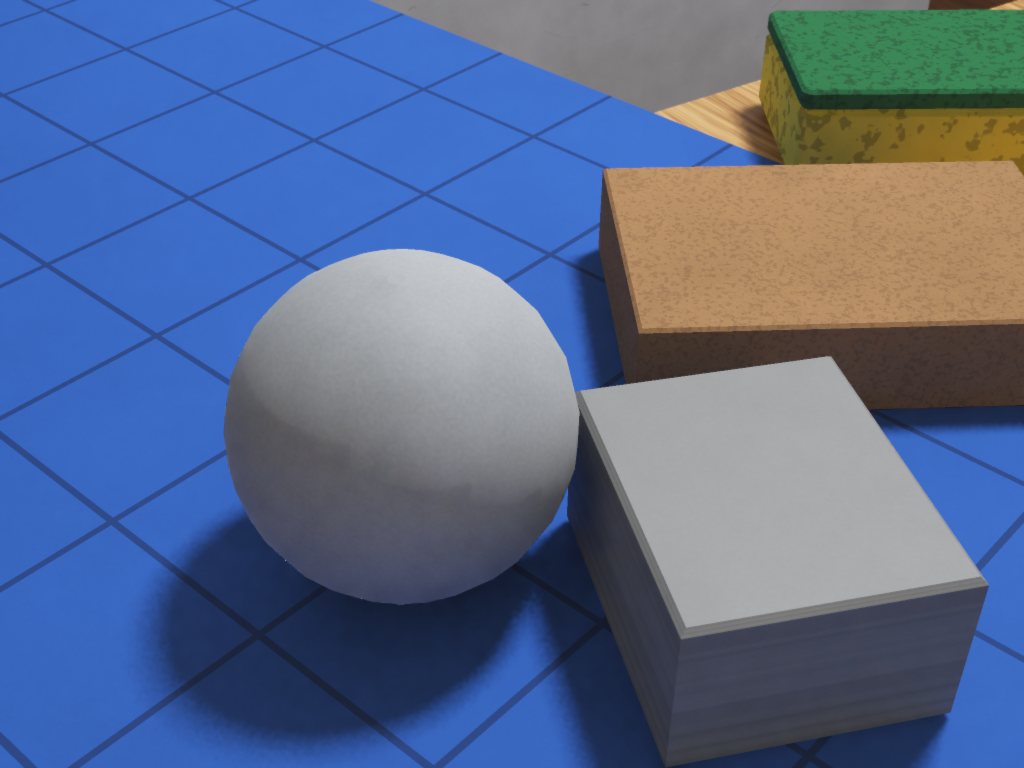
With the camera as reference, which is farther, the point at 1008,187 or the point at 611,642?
the point at 1008,187

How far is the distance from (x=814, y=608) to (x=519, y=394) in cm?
6.1

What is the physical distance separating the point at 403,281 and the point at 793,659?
9.3 centimetres

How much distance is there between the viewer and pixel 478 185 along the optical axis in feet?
1.350

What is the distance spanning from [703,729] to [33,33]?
360mm

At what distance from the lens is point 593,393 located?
0.278m

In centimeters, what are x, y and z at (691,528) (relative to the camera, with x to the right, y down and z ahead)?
(3.1, 2.5, 24.9)

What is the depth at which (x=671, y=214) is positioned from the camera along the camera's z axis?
35.2 centimetres

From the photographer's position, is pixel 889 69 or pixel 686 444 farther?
pixel 889 69

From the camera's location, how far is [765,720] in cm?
24.9

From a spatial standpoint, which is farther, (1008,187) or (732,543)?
(1008,187)

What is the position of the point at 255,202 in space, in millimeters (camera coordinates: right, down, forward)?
(-72, -51, 402)

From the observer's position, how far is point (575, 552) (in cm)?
29.4

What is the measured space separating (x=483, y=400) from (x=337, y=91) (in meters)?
0.240

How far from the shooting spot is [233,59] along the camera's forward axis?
475mm

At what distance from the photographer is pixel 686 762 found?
251 mm

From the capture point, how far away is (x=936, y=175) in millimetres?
369
